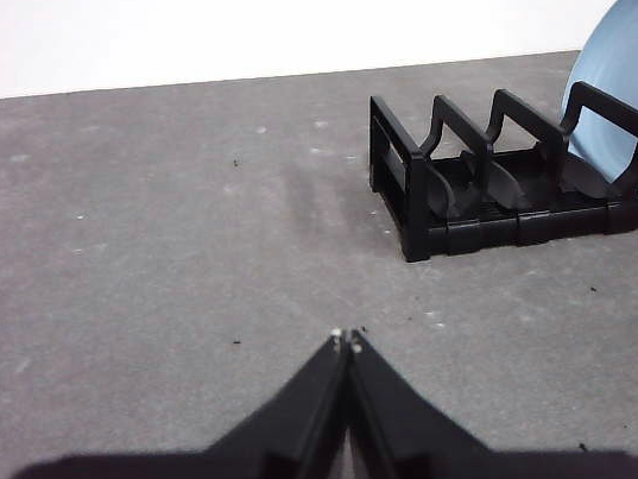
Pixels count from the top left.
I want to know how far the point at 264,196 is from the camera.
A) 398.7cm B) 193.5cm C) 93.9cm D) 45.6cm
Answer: D
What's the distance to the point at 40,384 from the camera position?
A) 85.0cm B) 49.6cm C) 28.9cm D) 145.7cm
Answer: C
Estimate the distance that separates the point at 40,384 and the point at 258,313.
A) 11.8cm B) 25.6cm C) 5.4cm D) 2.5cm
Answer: A
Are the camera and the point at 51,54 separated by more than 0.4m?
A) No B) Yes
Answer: B
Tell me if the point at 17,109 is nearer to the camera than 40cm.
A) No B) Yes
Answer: A
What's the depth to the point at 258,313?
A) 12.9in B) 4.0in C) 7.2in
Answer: A
